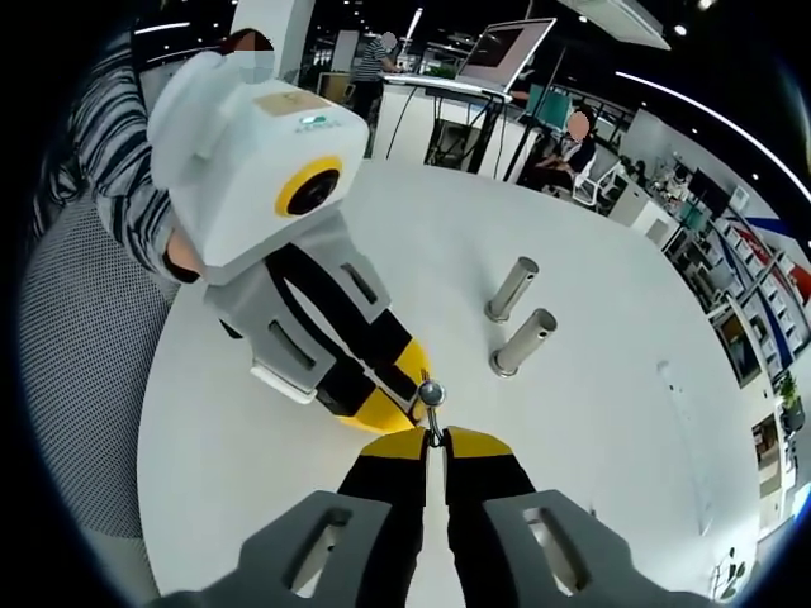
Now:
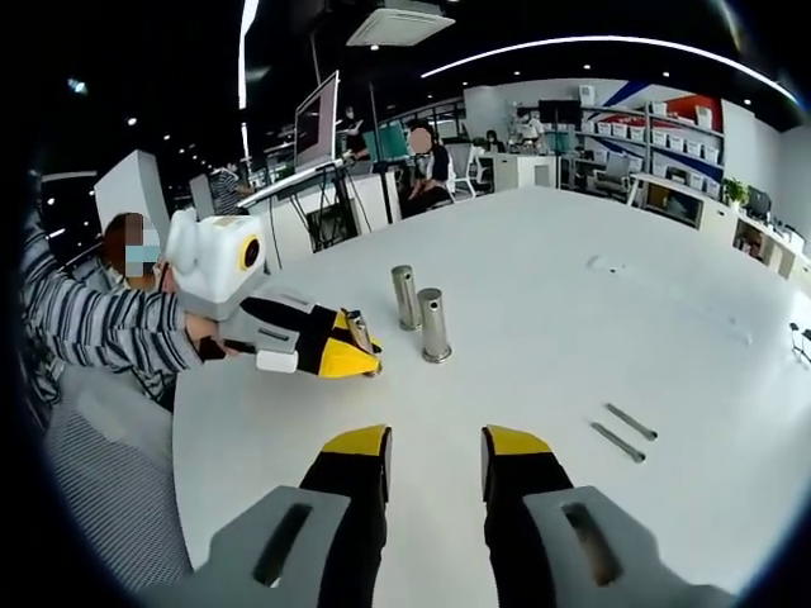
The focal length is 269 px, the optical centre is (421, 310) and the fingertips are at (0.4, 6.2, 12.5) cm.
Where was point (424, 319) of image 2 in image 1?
[522, 334]
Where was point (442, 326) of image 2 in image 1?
[531, 351]
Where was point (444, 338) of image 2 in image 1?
[521, 359]
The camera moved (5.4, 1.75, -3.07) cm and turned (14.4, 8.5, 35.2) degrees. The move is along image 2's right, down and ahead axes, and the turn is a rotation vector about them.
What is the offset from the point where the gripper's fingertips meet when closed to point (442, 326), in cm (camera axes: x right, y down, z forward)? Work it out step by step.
In image 1: (531, 351)
Lens distortion: too large to triangulate
Depth ≈ 21.7 cm
Right of the camera = (x - centre x) * depth / focal length = (442 - 421) * 21.7 / 269 = 1.7 cm
Down from the camera = (y - centre y) * depth / focal length = (326 - 310) * 21.7 / 269 = 1.3 cm
From the fingertips = (right, down, depth) - fingertips = (1.7, 1.3, 21.7) - (0.4, 6.2, 12.5) = (1.3, -4.9, 9.2) cm
Between the fingers? no
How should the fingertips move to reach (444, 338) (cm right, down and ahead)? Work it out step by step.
In image 1: (521, 359)
Lens distortion: too large to triangulate
Depth ≈ 22.5 cm
Right of the camera = (x - centre x) * depth / focal length = (444 - 421) * 22.5 / 269 = 1.9 cm
Down from the camera = (y - centre y) * depth / focal length = (338 - 310) * 22.5 / 269 = 2.3 cm
From the fingertips = (right, down, depth) - fingertips = (1.9, 2.3, 22.5) - (0.4, 6.2, 12.5) = (1.5, -3.9, 10.0) cm
Between the fingers? no
